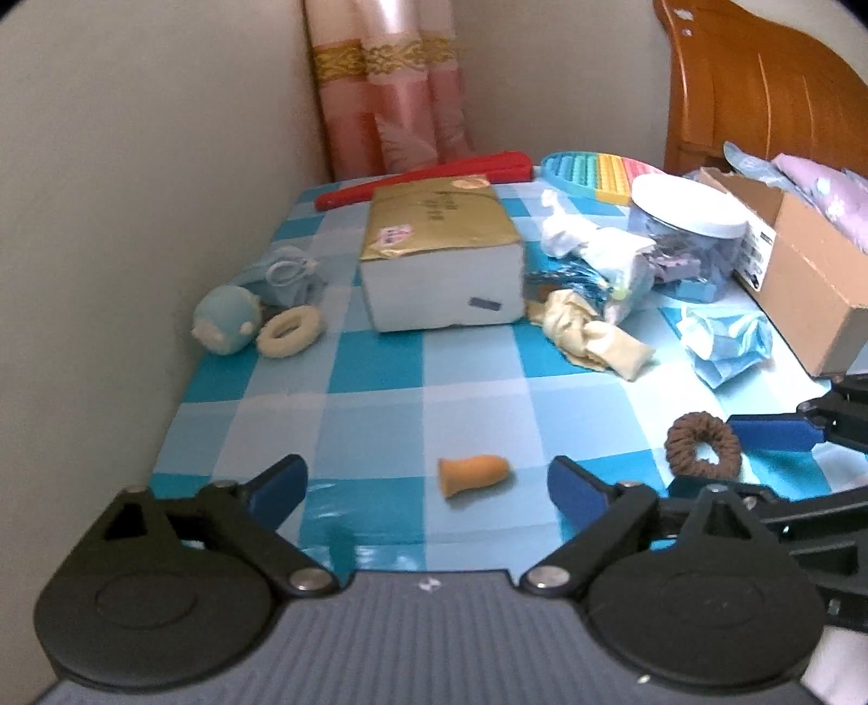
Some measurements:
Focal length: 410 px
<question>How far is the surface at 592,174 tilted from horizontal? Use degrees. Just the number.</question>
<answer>3</answer>
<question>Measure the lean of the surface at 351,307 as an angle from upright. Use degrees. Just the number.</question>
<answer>90</answer>
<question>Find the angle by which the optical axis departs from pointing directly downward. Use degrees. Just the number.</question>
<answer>48</answer>
